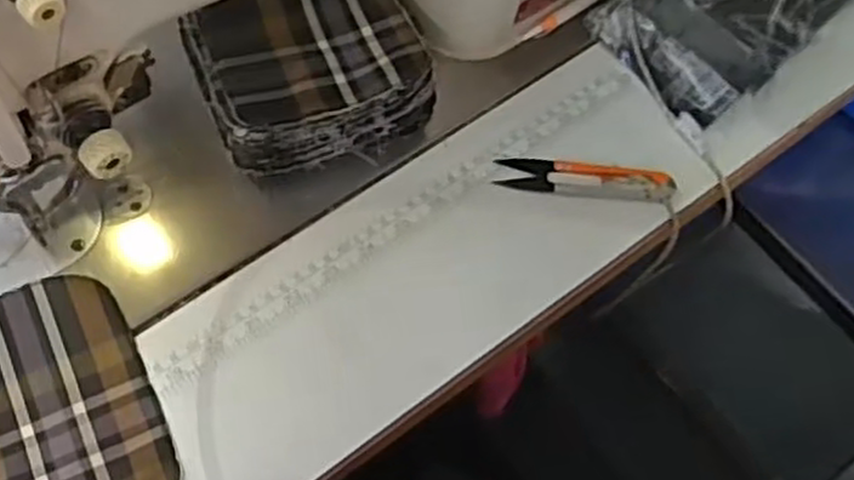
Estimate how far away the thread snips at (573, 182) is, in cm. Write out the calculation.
Edge pixels: (499, 173), (677, 185)
Actual size: about 10.4 cm
Size in pixels = sqrt((677 - 499)^2 + (185 - 173)^2) = 178 px
Focal length: about 860 px
Depth = focal length * actual size / size in pixels = 860 * 10.4 / 178 = 50.2 cm
